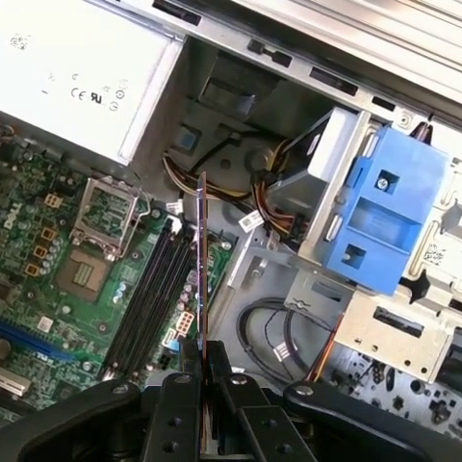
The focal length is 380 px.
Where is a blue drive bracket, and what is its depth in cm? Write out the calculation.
Position in the image: (392, 187)
Edge pixels: (351, 279), (413, 138)
Size in pixels = √((413 - 351)² + (279 - 138)²) = 154 px
Real size ≈ 8.1 cm
Distance = focal length × real size / size in pixels = 380 × 8.1 / 154 = 20.0 cm
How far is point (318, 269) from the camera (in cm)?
23.1
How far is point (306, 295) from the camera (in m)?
0.31
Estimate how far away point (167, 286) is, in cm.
35.0
